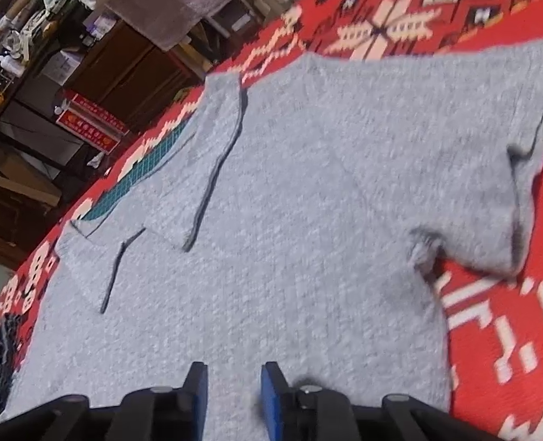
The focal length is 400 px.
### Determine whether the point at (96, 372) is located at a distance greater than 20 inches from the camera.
No

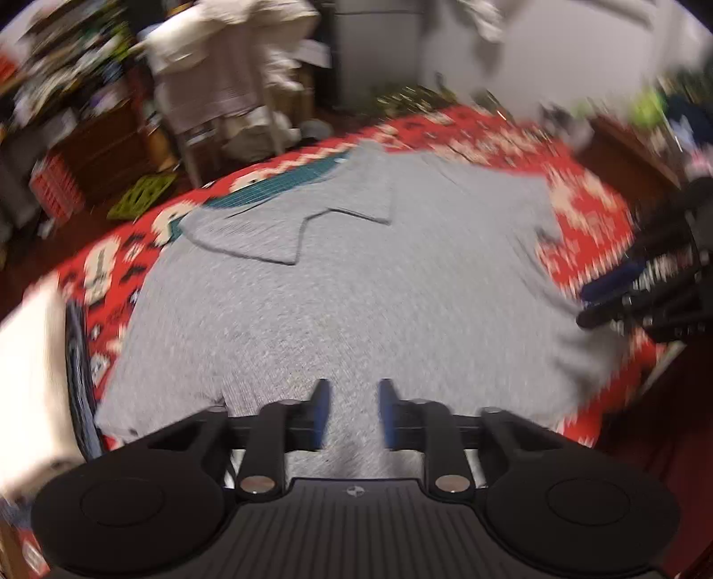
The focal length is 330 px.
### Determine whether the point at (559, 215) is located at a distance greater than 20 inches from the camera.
No

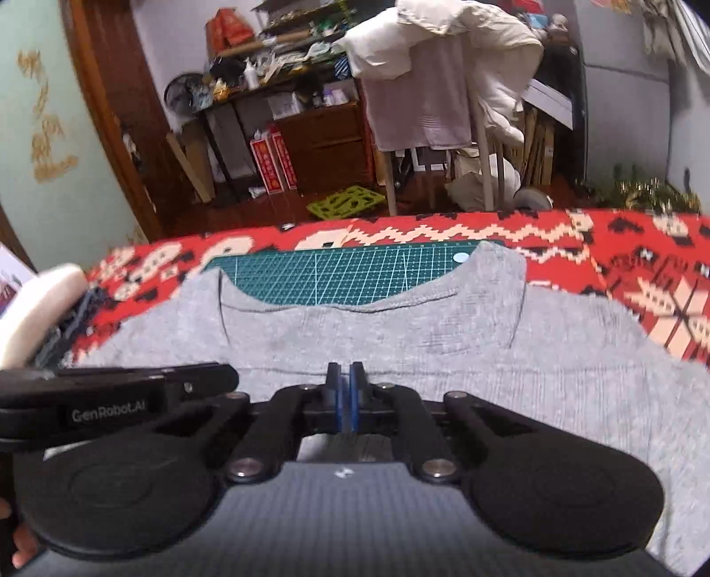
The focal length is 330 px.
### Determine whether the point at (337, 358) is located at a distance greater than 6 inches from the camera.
Yes

